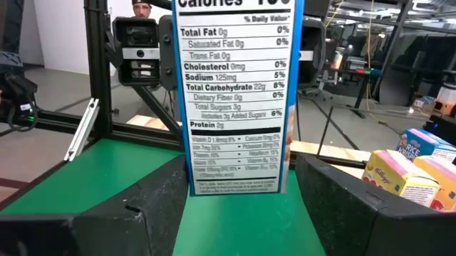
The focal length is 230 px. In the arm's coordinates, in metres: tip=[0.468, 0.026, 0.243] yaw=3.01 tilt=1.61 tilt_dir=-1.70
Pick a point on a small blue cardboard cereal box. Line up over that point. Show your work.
Small blue cardboard cereal box: at (420, 143)
Where the gripper would land: below the picture
Error right in the picture ≈ 0.336 m
Error up in the picture ≈ 0.267 m
Picture right, in the arm's axes = (cos(yaw), sin(yaw)) = (cos(3.01), sin(3.01)) = (-0.991, 0.131)
Picture up, in the arm's axes = (-sin(yaw), cos(yaw)) = (-0.131, -0.991)
Move = error right * picture right + error up * picture up = 0.336 * (-0.991, 0.131) + 0.267 * (-0.131, -0.991) = (-0.368, -0.221) m
Goal = tip + move = (0.468, 0.026) + (-0.368, -0.221) = (0.100, -0.195) m
Length of the move = sqrt((-0.368)^2 + (-0.221)^2) = 0.429 m
Lined up to begin with (within 0.02 m)? 0.429 >= 0.02, so no
